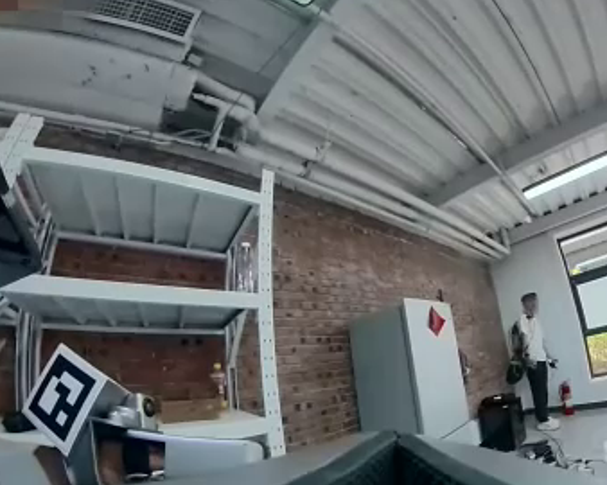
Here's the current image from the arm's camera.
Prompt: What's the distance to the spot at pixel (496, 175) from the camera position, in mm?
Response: 2130 millimeters

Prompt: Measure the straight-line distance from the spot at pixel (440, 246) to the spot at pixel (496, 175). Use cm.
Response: 118.1 centimeters

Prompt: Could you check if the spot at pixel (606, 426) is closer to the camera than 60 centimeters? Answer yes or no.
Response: No

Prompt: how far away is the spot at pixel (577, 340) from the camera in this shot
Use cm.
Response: 224.8 centimeters

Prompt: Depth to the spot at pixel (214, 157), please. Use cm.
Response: 191.6 centimeters

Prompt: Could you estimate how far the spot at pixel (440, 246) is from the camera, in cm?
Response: 305.4 centimeters

